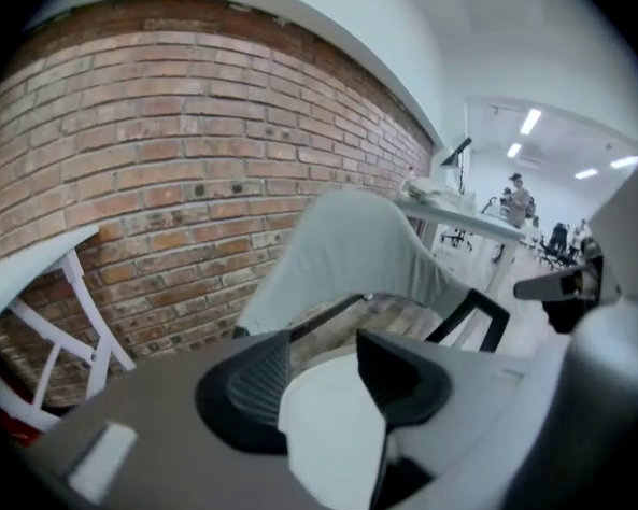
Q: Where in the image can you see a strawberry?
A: strawberry not visible
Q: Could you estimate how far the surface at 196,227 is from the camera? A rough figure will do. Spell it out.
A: three hundred ninety-nine millimetres
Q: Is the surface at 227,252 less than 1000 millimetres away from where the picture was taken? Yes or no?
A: yes
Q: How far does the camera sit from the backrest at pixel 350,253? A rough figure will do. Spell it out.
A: three hundred ninety-nine millimetres
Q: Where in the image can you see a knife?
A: not in view
